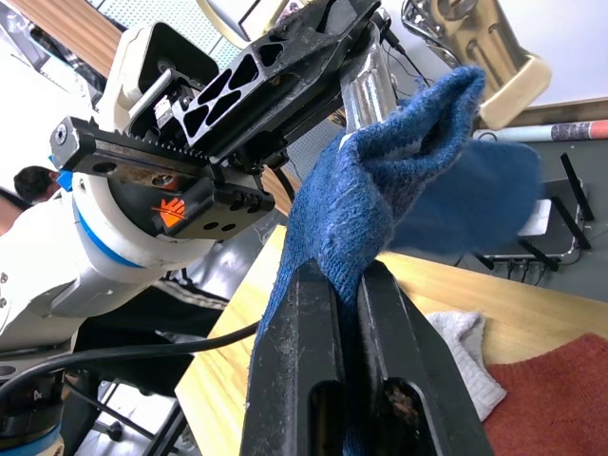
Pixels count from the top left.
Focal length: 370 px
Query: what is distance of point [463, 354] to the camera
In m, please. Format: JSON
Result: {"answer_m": 0.27}
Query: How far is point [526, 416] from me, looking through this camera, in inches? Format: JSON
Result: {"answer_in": 9}
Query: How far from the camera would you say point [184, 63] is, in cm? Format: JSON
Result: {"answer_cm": 17}
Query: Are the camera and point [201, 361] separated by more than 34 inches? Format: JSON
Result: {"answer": false}
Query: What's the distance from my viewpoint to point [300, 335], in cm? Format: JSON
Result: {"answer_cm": 6}
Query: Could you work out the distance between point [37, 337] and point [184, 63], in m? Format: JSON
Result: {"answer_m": 0.16}
